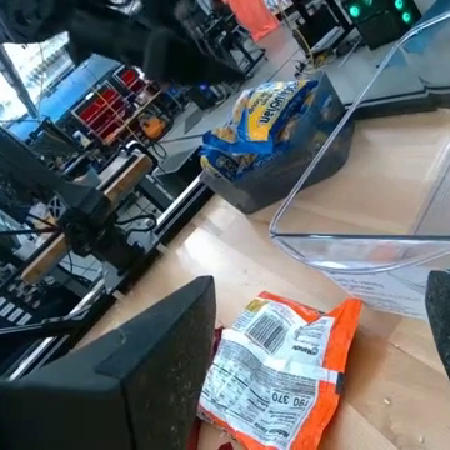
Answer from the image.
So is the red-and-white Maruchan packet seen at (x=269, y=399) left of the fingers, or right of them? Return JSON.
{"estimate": "left"}
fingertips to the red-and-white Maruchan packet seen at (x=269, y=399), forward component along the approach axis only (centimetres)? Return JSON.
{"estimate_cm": 11.8}
